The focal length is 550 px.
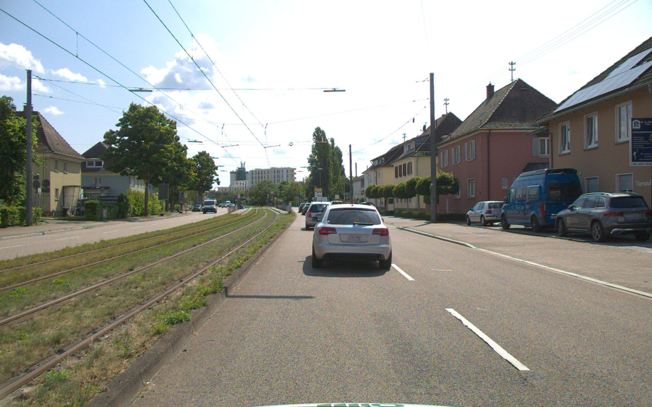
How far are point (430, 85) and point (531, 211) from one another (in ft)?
60.3

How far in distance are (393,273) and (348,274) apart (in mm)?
1004

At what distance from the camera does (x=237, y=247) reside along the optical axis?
1847 centimetres

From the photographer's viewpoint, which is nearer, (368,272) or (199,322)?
(199,322)

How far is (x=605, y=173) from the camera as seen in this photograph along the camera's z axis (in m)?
24.9

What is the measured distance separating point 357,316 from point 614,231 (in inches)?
607

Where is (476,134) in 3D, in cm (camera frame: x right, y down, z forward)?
(1139, -492, 4295)

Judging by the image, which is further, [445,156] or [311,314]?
[445,156]

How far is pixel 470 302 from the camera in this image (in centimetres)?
856

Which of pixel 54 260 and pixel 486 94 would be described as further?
pixel 486 94

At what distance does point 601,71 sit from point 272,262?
23.1 meters

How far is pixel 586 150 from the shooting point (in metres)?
26.5

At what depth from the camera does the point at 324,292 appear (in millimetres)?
9329

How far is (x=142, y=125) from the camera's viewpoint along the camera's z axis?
2334 inches

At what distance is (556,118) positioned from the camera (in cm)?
2964

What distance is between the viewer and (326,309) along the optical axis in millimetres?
7908

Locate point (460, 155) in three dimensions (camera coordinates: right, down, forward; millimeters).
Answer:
(11099, -3636, 46976)

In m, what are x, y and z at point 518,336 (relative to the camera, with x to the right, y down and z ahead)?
(2.16, 1.51, 6.36)

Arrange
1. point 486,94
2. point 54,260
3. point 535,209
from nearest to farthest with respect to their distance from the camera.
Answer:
point 54,260, point 535,209, point 486,94

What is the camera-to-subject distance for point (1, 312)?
7.46 meters

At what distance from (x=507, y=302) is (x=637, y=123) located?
1583 centimetres

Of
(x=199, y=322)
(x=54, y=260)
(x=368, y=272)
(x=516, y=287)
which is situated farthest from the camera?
(x=54, y=260)

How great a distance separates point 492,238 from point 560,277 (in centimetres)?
1070
